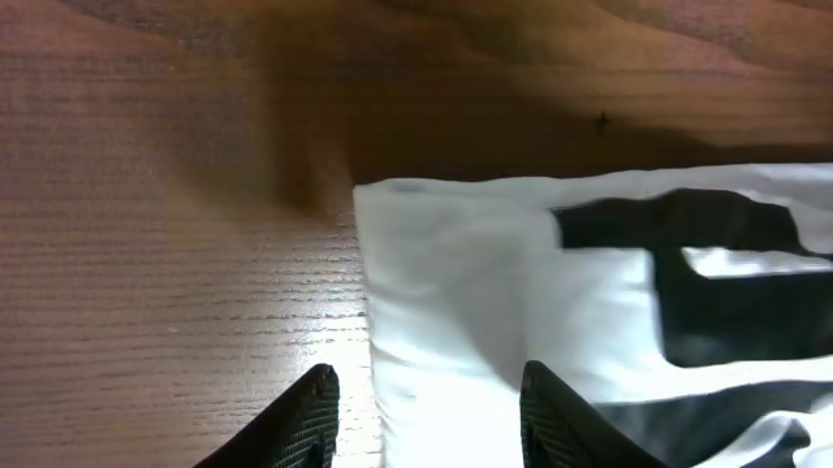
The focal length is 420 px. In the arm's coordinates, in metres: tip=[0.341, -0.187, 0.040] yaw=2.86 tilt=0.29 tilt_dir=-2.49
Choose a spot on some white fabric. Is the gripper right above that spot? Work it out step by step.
White fabric: pixel (490, 300)
Spot straight below the gripper: (392, 308)
Gap right in the picture ≈ 0.032 m
Gap up in the picture ≈ 0.002 m
Picture right, in the arm's axes = (cos(yaw), sin(yaw)) = (cos(2.86), sin(2.86)) = (-0.961, 0.278)
Picture up, in the arm's axes = (-sin(yaw), cos(yaw)) = (-0.278, -0.961)
Move = gap right × picture right + gap up × picture up = 0.032 × (-0.961, 0.278) + 0.002 × (-0.278, -0.961) = (-0.031, 0.007) m
Target = tip + move = (0.341, -0.187) + (-0.031, 0.007) = (0.310, -0.180) m
Length of the move = √((-0.031)² + 0.007²) = 0.032 m
Lined up (within 0.02 m)? 0.032 ≥ 0.02, so no
